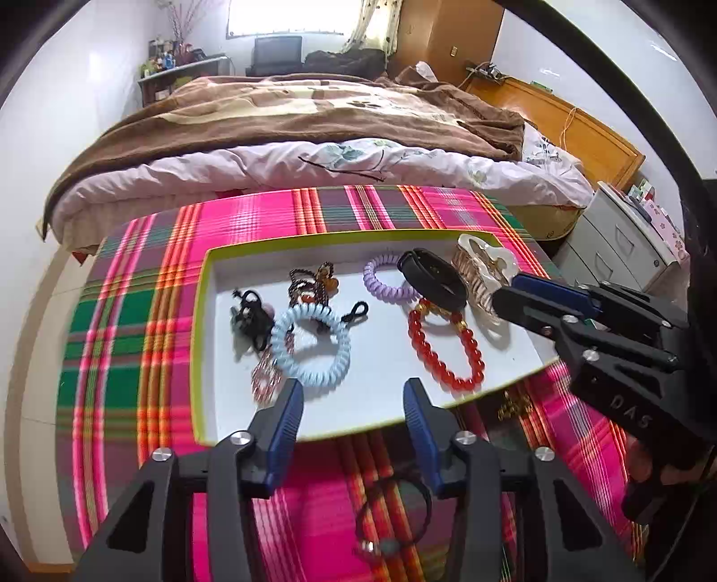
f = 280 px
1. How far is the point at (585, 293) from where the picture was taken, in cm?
11.6
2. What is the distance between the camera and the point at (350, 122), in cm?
67.7
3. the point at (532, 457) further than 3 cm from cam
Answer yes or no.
Yes.
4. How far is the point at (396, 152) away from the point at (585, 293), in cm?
55.9
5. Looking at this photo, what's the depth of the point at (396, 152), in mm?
546
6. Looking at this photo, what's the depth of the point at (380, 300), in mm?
225
